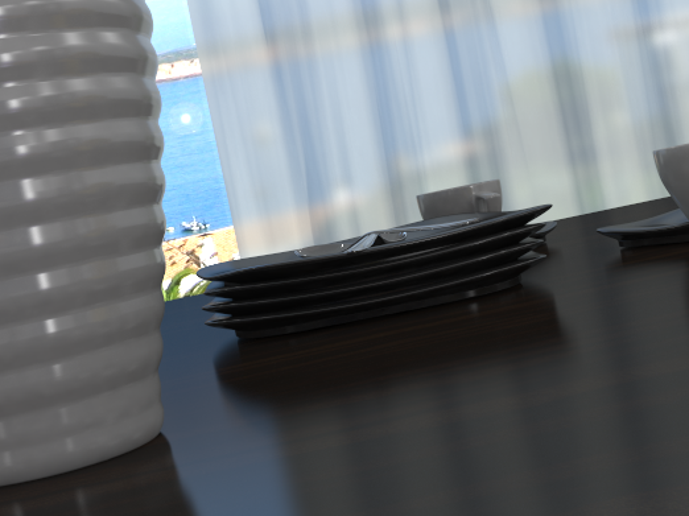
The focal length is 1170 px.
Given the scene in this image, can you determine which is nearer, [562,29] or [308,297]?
[308,297]

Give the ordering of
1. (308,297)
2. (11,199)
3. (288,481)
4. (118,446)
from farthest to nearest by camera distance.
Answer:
(308,297)
(118,446)
(11,199)
(288,481)

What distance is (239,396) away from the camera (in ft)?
1.72

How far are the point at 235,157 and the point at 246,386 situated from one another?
9.88ft

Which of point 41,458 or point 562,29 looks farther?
point 562,29

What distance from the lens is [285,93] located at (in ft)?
11.5

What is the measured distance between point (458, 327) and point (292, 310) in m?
0.14

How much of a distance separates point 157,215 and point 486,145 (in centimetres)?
322

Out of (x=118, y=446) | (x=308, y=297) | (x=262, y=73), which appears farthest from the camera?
(x=262, y=73)

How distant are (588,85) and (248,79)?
3.49ft

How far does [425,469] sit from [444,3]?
3.35 metres

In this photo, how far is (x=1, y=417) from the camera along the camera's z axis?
417 millimetres

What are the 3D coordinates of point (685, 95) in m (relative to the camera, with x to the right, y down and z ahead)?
(1.08, -0.51, 3.73)

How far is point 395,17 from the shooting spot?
11.8ft

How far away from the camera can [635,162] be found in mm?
3659

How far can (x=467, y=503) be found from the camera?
0.94 feet

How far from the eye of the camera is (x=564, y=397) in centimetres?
39

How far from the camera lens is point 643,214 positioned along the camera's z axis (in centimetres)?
121

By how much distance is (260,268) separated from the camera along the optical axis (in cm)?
70

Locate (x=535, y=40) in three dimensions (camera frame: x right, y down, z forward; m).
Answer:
(0.58, -0.67, 3.59)

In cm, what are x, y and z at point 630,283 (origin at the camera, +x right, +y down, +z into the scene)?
(16, 1, 66)

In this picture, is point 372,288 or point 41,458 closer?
point 41,458

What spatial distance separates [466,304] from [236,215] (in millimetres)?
2878
